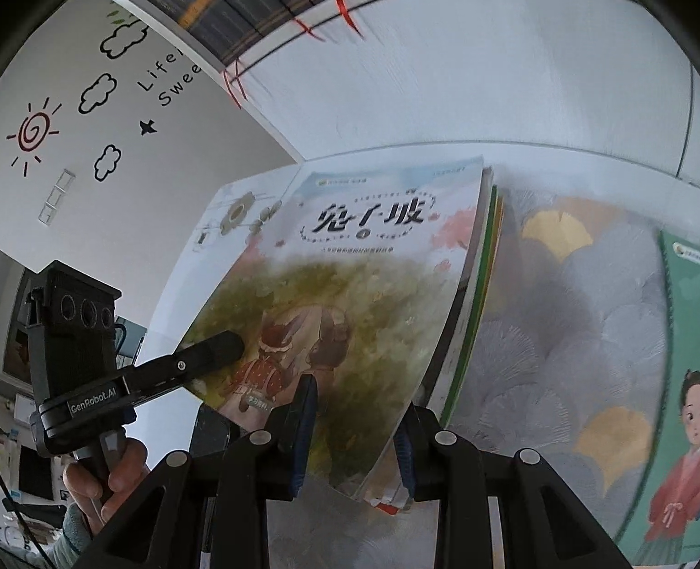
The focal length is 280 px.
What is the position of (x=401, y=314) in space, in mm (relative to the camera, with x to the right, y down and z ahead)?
(22, 13, 120)

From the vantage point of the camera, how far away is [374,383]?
0.107 metres

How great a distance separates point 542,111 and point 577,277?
14.8cm

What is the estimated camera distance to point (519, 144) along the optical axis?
211 mm

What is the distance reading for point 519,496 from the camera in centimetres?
4.7

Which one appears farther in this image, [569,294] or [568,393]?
[569,294]

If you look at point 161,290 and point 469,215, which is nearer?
point 469,215

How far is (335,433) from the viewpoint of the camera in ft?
0.331

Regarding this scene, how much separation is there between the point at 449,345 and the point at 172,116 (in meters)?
1.602

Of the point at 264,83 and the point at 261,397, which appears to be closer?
the point at 261,397

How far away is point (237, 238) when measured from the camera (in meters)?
0.388

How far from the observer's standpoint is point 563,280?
14.3 cm

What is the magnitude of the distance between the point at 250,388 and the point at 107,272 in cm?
137.6

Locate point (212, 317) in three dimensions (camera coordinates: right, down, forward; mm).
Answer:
(-97, 22, 183)

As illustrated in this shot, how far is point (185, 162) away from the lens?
1.167 m

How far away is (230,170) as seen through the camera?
1368 millimetres

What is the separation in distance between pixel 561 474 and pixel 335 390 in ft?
0.428

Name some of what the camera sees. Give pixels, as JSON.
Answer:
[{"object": "green book", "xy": [679, 390]}]
